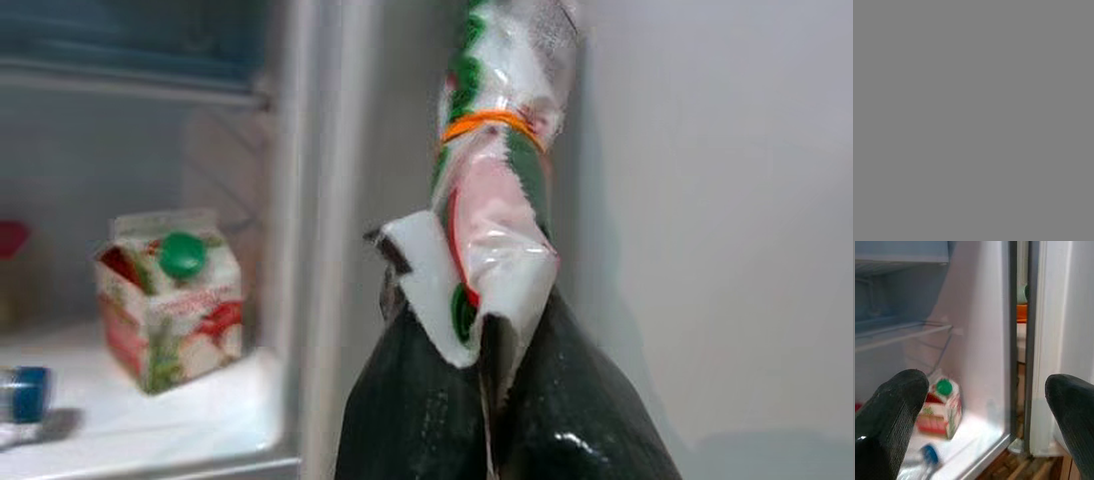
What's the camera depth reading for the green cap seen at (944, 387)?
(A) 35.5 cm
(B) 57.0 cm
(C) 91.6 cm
(A)
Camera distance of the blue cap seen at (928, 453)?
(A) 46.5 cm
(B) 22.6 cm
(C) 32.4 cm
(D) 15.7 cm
(C)
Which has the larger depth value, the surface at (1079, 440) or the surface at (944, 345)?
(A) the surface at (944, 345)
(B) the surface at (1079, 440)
(A)
